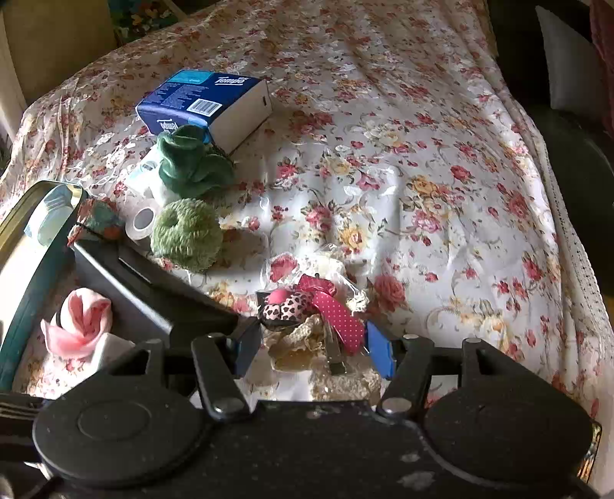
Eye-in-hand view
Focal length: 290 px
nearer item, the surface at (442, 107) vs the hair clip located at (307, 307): the hair clip located at (307, 307)
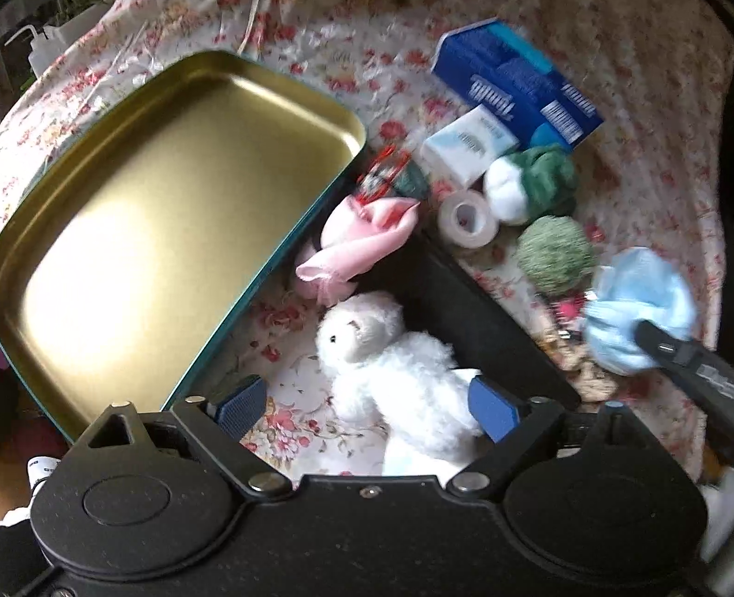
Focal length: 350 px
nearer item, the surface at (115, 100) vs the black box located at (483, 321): the black box located at (483, 321)
